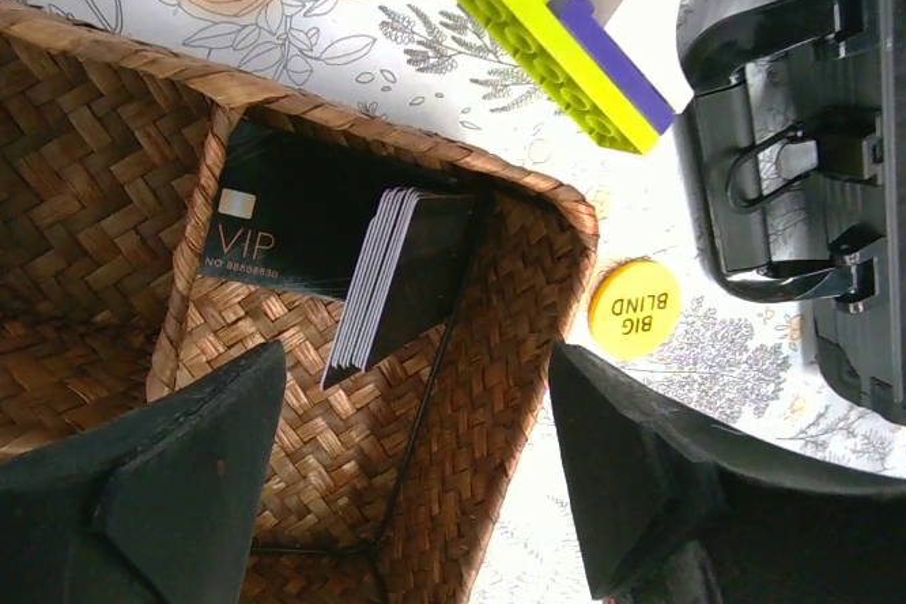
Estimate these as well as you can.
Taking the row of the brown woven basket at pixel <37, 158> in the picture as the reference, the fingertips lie below it.
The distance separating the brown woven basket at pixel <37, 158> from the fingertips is 14 cm.
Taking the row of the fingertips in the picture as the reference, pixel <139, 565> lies below it.
